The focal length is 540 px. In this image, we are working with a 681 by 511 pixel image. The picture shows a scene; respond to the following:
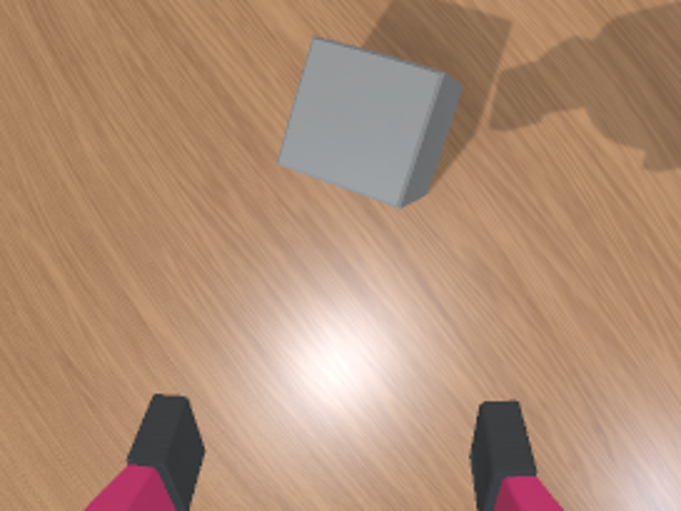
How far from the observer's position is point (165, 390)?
1.049ft

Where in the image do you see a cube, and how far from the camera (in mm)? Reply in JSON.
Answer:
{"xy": [367, 123], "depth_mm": 186}

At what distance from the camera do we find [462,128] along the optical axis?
8.83 inches

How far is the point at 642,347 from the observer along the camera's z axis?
0.215m

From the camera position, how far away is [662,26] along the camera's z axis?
18.3 cm

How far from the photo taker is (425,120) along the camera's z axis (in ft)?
0.589

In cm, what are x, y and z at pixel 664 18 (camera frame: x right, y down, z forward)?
(13.5, -10.2, 18.2)

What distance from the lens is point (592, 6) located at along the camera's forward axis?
0.631 ft

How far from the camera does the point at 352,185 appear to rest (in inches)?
7.62

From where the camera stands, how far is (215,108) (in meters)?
0.264
